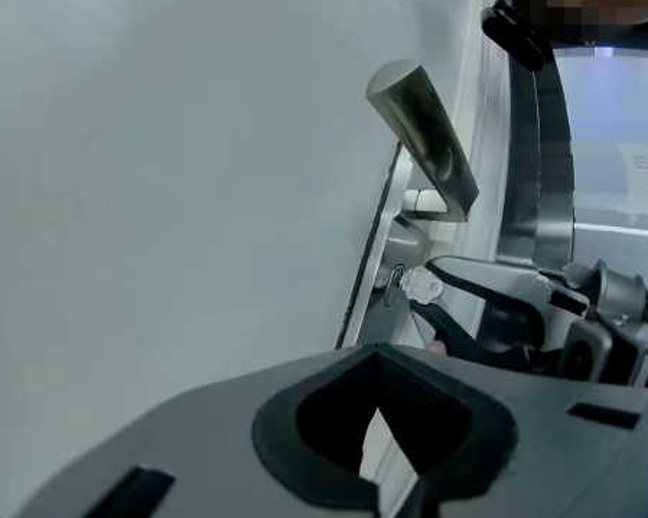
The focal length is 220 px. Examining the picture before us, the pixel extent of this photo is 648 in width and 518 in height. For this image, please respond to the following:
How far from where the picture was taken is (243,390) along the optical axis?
2.92 inches

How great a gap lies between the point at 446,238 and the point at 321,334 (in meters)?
0.15

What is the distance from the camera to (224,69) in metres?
0.08

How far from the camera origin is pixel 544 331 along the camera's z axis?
86 mm

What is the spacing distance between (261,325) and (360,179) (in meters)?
0.11

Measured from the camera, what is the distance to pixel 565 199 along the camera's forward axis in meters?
0.34

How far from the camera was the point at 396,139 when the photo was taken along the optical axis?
162 millimetres

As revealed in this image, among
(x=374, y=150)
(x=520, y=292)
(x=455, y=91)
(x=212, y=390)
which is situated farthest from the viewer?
(x=455, y=91)

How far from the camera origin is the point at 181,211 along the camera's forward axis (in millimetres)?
89

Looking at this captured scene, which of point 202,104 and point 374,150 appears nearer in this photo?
point 202,104

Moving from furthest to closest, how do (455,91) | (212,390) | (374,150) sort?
(455,91), (374,150), (212,390)

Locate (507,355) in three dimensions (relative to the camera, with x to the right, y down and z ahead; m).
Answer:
(0.110, 0.064, 0.100)

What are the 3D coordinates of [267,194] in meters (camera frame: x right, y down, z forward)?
(-0.030, -0.033, 0.111)

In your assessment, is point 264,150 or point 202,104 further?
point 264,150

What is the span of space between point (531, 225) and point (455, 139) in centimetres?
51.9

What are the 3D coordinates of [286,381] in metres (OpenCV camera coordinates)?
(-0.015, 0.046, 0.079)

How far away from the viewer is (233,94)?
87mm

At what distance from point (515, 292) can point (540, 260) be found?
475mm

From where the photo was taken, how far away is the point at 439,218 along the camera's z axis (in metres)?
0.16

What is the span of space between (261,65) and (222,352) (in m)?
0.15

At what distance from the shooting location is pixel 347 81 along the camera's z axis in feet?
0.40

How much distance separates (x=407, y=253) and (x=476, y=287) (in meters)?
0.07

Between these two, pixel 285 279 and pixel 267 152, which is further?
pixel 285 279
